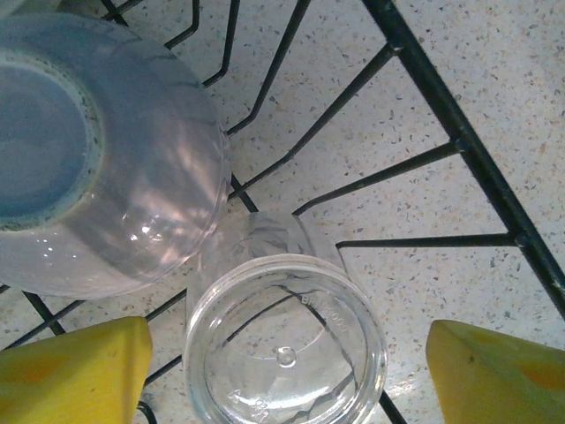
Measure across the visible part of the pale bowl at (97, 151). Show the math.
Actual size ≈ 9.6 cm
Opposite edges: (115, 24), (115, 293)
Size in the image = 293 - 24 = 269 px
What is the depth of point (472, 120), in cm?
19.4
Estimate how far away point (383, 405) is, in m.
0.20
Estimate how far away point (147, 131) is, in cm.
10.6
